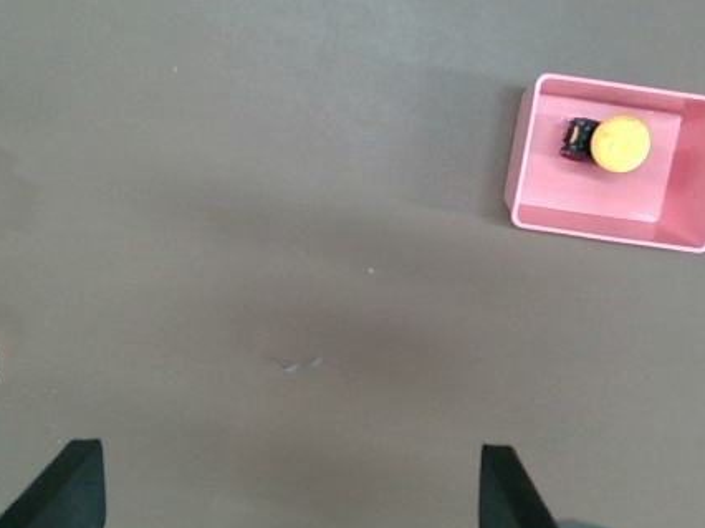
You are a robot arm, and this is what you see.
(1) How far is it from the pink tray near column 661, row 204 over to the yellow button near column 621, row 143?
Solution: 11.6 centimeters or so.
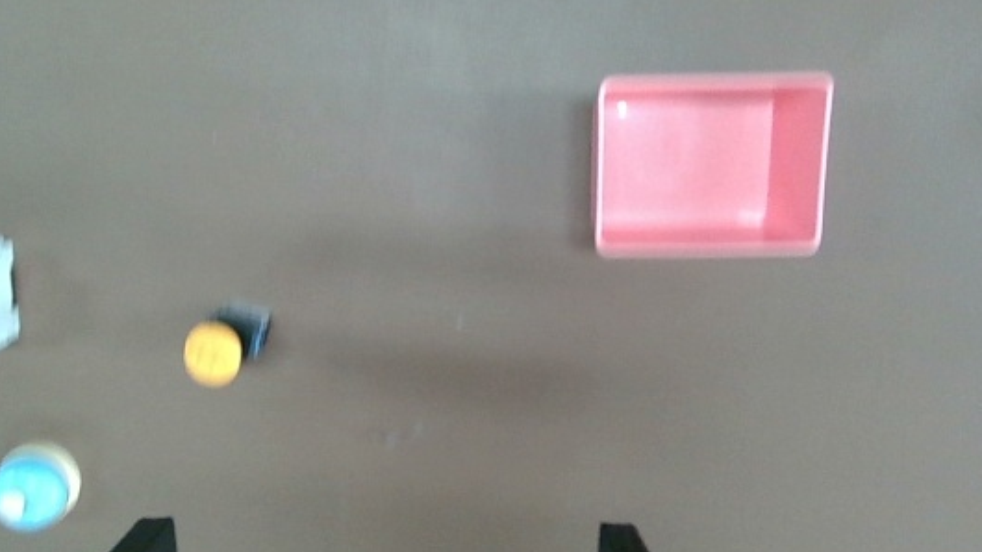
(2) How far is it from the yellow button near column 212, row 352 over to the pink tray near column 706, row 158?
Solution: 37.0 centimeters or so.
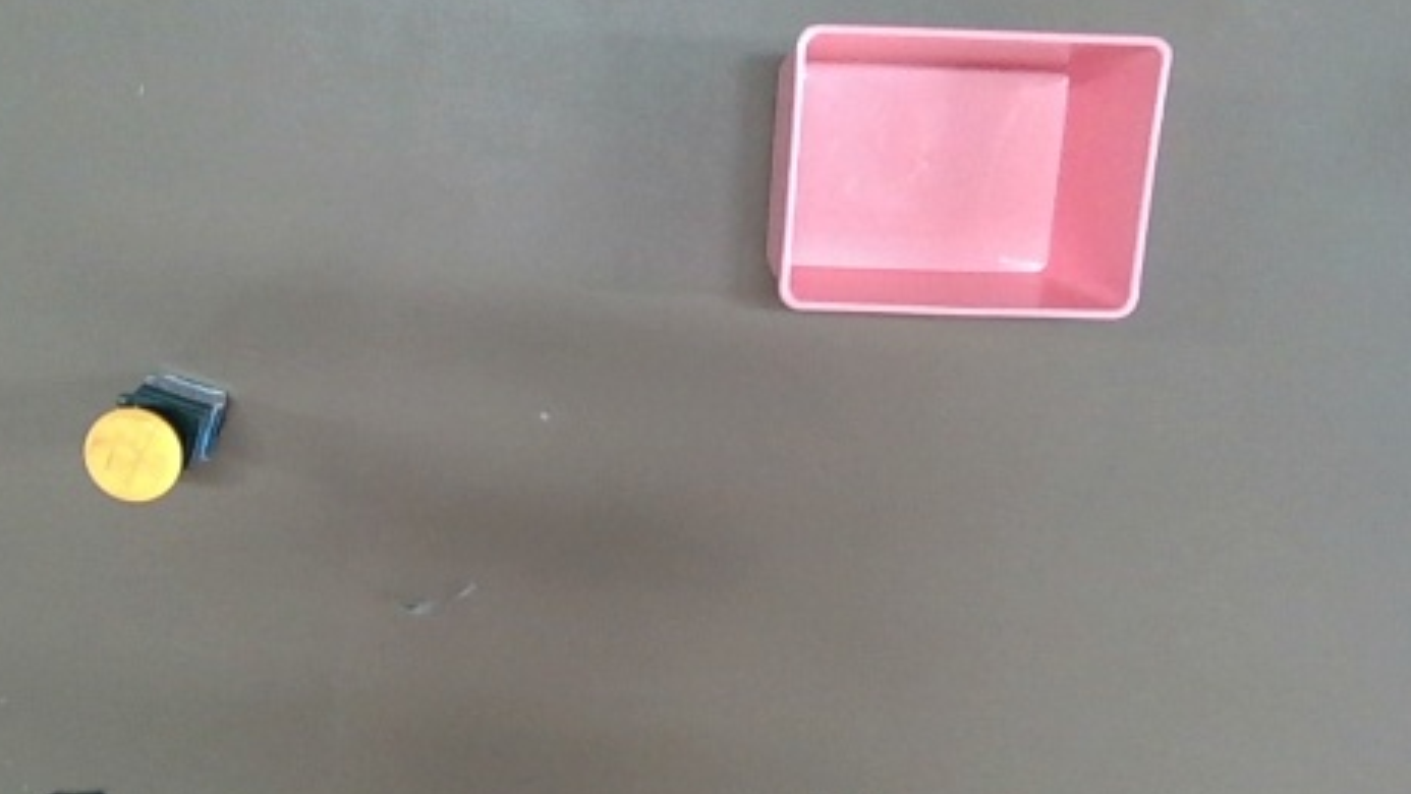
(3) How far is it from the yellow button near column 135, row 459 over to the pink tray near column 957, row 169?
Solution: 36.9 centimeters or so.
